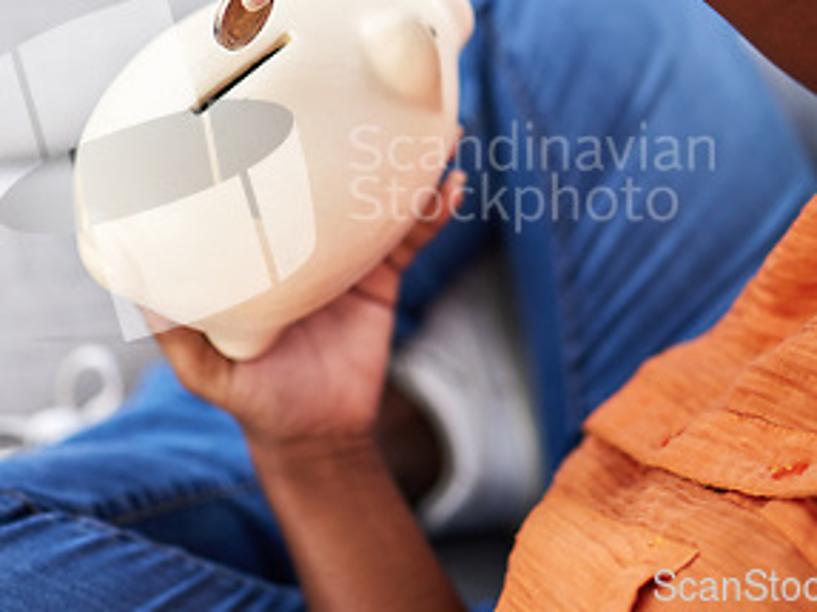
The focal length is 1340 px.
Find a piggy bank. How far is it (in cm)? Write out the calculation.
Location: (271, 152)
Opposite edges: (103, 286), (465, 1)
Size in pixels = sqrt((465 - 103)^2 + (286 - 1)^2) = 461 px
Real size: about 15.5 cm
Distance = focal length * real size / size in pixels = 1340 * 15.5 / 461 = 45.1 cm
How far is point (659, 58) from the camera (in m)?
0.604
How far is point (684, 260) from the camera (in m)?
0.600
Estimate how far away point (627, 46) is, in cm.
60.3
